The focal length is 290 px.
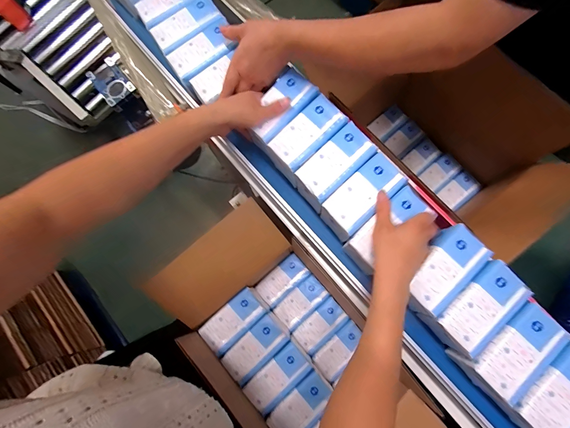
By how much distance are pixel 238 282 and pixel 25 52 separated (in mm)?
1171

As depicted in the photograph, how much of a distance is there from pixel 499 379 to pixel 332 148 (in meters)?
0.373

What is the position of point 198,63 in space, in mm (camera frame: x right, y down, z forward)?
(-137, -242, 478)

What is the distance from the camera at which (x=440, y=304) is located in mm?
370

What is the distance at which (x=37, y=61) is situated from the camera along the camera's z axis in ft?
3.464

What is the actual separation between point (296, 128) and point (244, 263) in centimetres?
25.9

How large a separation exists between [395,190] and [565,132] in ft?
1.051

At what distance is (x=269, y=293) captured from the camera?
0.616 meters

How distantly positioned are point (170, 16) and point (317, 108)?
1.005 feet

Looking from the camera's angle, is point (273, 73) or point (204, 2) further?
point (204, 2)

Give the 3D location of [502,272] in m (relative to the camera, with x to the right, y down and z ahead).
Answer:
(0.287, 0.077, 0.361)

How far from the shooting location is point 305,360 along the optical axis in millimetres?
515

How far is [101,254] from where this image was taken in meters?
1.392

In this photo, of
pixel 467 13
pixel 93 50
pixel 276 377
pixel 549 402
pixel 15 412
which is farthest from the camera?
pixel 93 50

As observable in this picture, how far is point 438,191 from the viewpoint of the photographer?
2.301ft

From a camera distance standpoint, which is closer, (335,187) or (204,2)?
(335,187)

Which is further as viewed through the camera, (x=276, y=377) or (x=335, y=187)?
(x=276, y=377)

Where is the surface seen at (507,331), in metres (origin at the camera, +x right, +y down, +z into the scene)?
(0.286, 0.151, 0.348)

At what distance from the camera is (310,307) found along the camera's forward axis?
1.978 ft

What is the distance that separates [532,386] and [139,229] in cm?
153.9

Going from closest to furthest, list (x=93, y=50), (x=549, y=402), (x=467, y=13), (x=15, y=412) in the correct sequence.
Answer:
(x=15, y=412) < (x=467, y=13) < (x=549, y=402) < (x=93, y=50)

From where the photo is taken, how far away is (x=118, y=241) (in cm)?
143.6

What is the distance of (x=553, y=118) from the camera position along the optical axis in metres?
0.458
